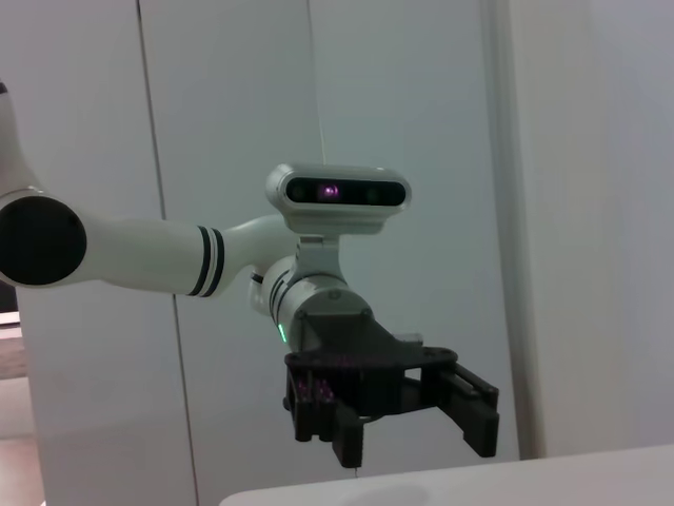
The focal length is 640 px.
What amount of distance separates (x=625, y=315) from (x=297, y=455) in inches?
27.92

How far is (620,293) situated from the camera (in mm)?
846

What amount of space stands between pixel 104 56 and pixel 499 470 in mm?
1014

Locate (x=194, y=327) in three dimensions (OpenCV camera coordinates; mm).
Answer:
(-297, 143, 1267)

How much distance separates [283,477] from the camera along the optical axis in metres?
1.283

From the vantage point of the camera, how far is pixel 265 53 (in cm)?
120.0

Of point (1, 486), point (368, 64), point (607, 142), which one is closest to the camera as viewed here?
point (607, 142)

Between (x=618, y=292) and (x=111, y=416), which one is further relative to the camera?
(x=111, y=416)

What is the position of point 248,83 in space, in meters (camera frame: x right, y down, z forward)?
(-0.181, -0.323, 1.207)

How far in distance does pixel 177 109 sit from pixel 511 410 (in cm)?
84.4

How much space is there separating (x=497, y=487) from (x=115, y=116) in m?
0.965

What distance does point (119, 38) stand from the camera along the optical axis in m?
1.203

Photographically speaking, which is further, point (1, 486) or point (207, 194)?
point (1, 486)

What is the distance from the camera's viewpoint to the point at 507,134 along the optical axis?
1149 millimetres

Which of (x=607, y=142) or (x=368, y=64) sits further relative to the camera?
(x=368, y=64)

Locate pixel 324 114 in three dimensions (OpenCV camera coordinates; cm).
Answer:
(-3.6, -26.2, 118.9)

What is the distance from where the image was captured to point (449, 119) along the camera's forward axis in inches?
45.00

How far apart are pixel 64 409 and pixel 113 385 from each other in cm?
10.7

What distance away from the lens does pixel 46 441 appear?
1277mm

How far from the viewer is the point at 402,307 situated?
1.185m

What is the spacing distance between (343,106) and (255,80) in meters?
0.177

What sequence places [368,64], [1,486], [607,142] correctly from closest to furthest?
[607,142] < [368,64] < [1,486]

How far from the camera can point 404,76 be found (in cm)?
114.9
